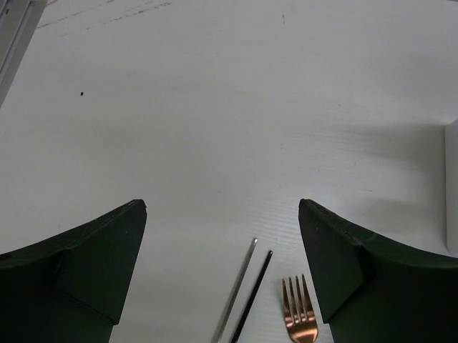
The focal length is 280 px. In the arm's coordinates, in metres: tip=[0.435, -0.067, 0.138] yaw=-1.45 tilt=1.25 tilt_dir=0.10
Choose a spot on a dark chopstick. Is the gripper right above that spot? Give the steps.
Dark chopstick: pixel (256, 285)
Spot straight below the gripper: (220, 238)
Error right in the picture ≈ 0.032 m
Error up in the picture ≈ -0.042 m
Picture right, in the arm's axes = (cos(yaw), sin(yaw)) = (cos(-1.45), sin(-1.45)) = (0.121, -0.993)
Picture up, in the arm's axes = (-sin(yaw), cos(yaw)) = (0.993, 0.121)
Move = error right × picture right + error up × picture up = 0.032 × (0.121, -0.993) + (-0.042) × (0.993, 0.121) = (-0.038, -0.037) m
Goal = tip + move = (0.435, -0.067) + (-0.038, -0.037) = (0.397, -0.104) m
Length of the move = √((-0.038)² + (-0.037)²) = 0.053 m
Lined up (within 0.02 m)? 0.053 ≥ 0.02, so no
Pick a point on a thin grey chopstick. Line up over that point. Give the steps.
Thin grey chopstick: pixel (222, 326)
Spot straight below the gripper: (220, 238)
Error right in the picture ≈ 0.002 m
Error up in the picture ≈ -0.076 m
Picture right, in the arm's axes = (cos(yaw), sin(yaw)) = (cos(-1.45), sin(-1.45)) = (0.121, -0.993)
Picture up, in the arm's axes = (-sin(yaw), cos(yaw)) = (0.993, 0.121)
Move = error right × picture right + error up × picture up = 0.002 × (0.121, -0.993) + (-0.076) × (0.993, 0.121) = (-0.075, -0.011) m
Goal = tip + move = (0.435, -0.067) + (-0.075, -0.011) = (0.360, -0.078) m
Length of the move = √((-0.075)² + (-0.011)²) = 0.076 m
Lined up to begin with (within 0.02 m)? 0.076 ≥ 0.02, so no
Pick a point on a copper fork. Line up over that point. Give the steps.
Copper fork: pixel (299, 321)
Spot straight below the gripper: (220, 238)
Error right in the picture ≈ 0.069 m
Error up in the picture ≈ -0.072 m
Picture right, in the arm's axes = (cos(yaw), sin(yaw)) = (cos(-1.45), sin(-1.45)) = (0.121, -0.993)
Picture up, in the arm's axes = (-sin(yaw), cos(yaw)) = (0.993, 0.121)
Move = error right × picture right + error up × picture up = 0.069 × (0.121, -0.993) + (-0.072) × (0.993, 0.121) = (-0.063, -0.077) m
Goal = tip + move = (0.435, -0.067) + (-0.063, -0.077) = (0.372, -0.144) m
Length of the move = √((-0.063)² + (-0.077)²) = 0.099 m
Lined up to begin with (within 0.02 m)? 0.099 ≥ 0.02, so no
